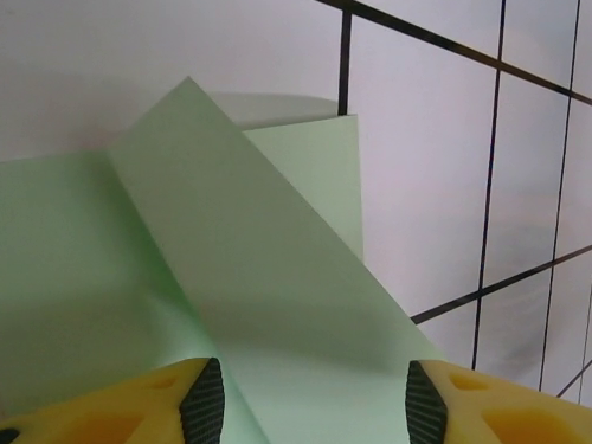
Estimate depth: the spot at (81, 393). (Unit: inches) roughly 3.5 in
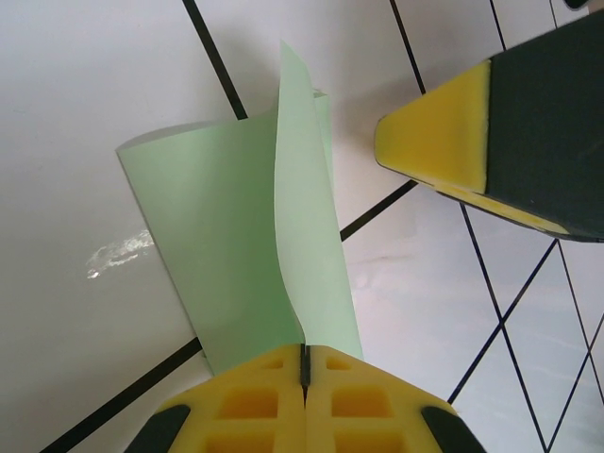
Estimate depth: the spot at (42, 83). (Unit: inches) roughly 3.4 in
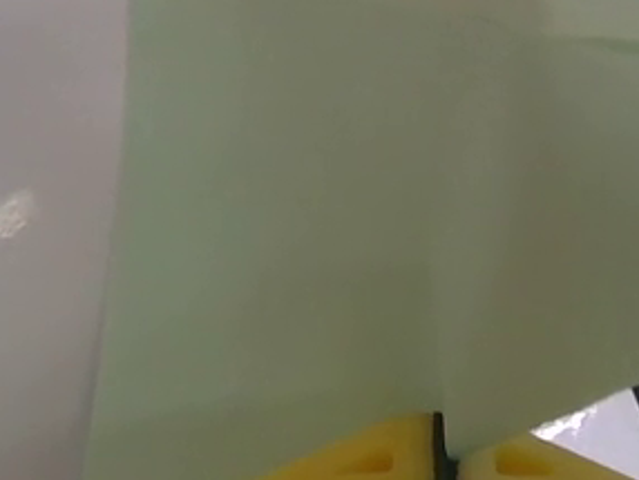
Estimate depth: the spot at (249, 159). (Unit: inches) roughly 4.3 in
